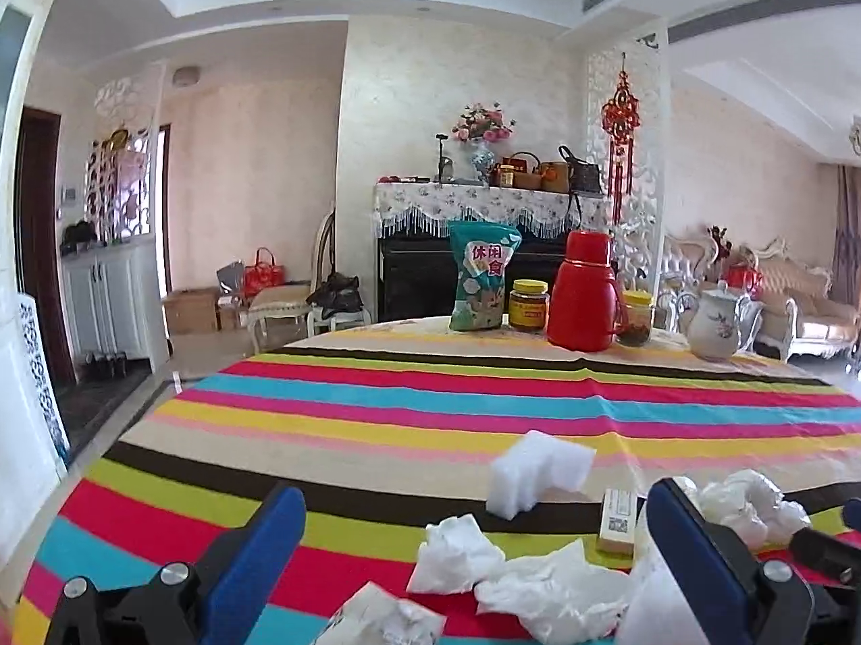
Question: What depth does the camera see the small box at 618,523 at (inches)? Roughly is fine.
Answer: 12

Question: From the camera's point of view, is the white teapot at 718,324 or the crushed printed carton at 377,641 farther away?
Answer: white teapot

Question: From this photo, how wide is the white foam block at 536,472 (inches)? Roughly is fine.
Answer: 3

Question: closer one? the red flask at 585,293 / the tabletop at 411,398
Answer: tabletop

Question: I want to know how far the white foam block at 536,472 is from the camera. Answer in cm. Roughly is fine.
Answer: 35

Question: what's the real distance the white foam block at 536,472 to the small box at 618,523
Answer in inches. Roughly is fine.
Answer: 3

